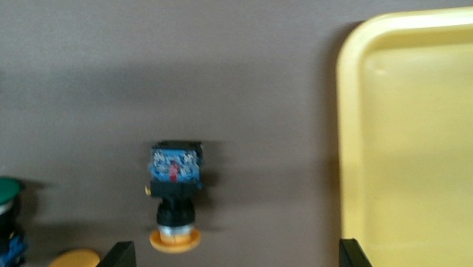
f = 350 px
[request] If you read the photo like a line of Hebrew text, does the yellow button near <74, 264> come before or after the middle?
[reply] After
[request] If I nudge the yellow button near <74, 264> horizontally to increase its separation from the gripper, does it move left or right?
[reply] Left
